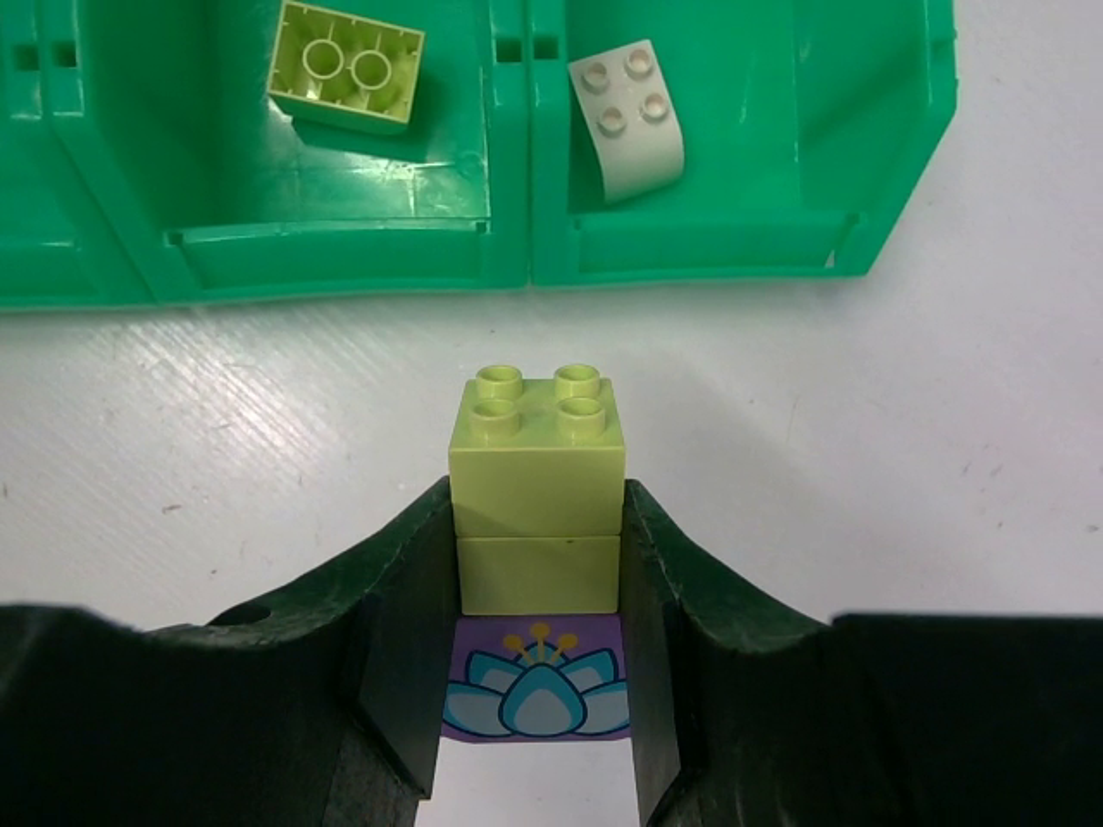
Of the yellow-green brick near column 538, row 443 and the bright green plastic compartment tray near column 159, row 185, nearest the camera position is the yellow-green brick.
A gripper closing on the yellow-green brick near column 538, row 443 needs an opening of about 3.1 centimeters.
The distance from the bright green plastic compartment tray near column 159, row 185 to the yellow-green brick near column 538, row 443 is 15.6 centimeters.
